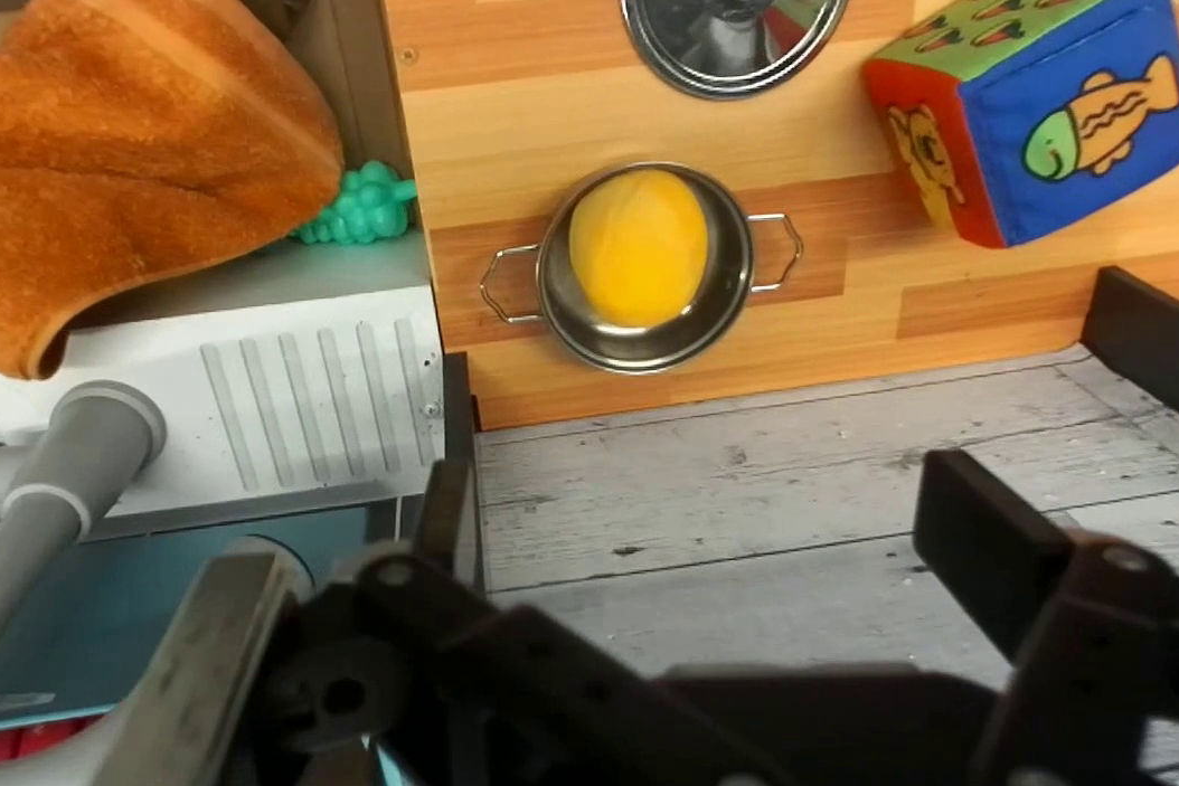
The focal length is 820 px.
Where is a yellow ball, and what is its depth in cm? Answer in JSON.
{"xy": [639, 219], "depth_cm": 34.0}
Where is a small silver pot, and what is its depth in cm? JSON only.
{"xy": [629, 350], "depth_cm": 38.4}
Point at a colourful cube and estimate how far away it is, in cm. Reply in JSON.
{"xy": [1027, 87], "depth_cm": 28.9}
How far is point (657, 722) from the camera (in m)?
0.077
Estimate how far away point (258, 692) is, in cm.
9.2
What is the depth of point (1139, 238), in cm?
41.3
